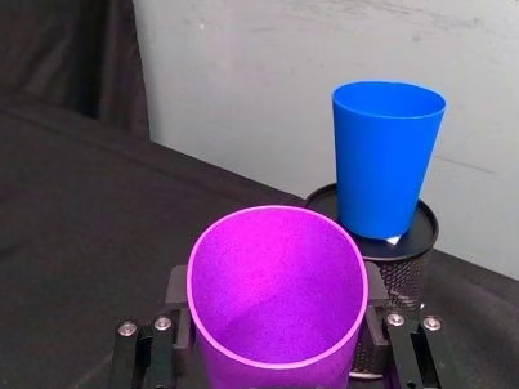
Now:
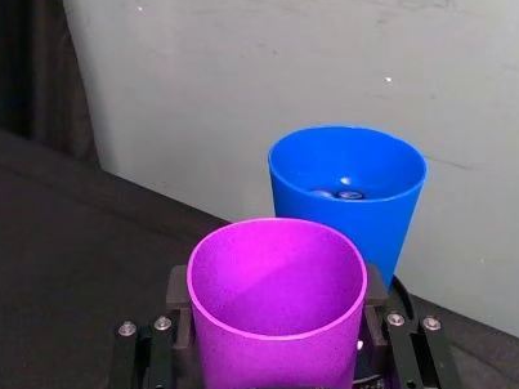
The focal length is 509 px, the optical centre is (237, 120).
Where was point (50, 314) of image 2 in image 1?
[138, 244]
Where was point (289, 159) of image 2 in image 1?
[349, 97]
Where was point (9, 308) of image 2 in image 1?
[105, 238]
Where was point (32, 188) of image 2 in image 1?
[115, 159]
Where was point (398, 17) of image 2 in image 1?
[433, 36]
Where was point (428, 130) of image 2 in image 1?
[456, 137]
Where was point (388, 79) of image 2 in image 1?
hidden
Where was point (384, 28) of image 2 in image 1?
[420, 46]
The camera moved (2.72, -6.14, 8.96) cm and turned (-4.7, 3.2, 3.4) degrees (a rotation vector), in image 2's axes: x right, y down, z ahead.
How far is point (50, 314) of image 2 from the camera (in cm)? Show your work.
In image 1: (138, 244)
Lens distortion: small
With the camera's turn undone = (138, 244) rotated by (4.7, -3.2, -3.4) degrees = (116, 208)
Shift in y = 208 - 314 = -106 px
Pixels from centre = 208 - 120 = 88 px
Depth = (focal length * move down - pixels from centre * move ahead) / shift = (509 * (-6.14) - 88 * 8.96) / (-106) = (-3125.26 - 788.48) / (-106) = -3913.74 / (-106) = 36.9 cm
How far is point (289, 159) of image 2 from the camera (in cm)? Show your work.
In image 1: (349, 97)
Lens distortion: small
With the camera's turn undone = (349, 97) rotated by (4.7, -3.2, -3.4) degrees = (317, 50)
Shift in y = 50 - 159 = -109 px
Pixels from centre = 50 - 120 = -70 px
Depth = (focal length * move down - pixels from centre * move ahead) / shift = (509 * (-6.14) - (-70) * 8.96) / (-109) = (-3125.26 - (-627.2)) / (-109) = -2498.06 / (-109) = 22.9 cm
